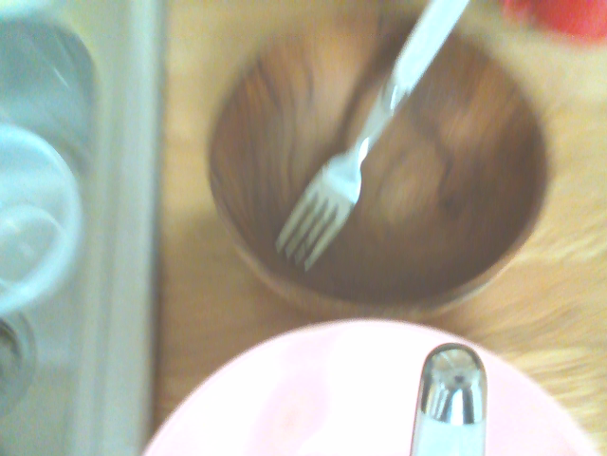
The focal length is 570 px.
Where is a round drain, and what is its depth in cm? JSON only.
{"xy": [17, 351], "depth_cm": 32.3}
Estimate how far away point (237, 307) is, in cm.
33.5
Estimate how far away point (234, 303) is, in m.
0.34
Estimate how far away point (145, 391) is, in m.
0.32
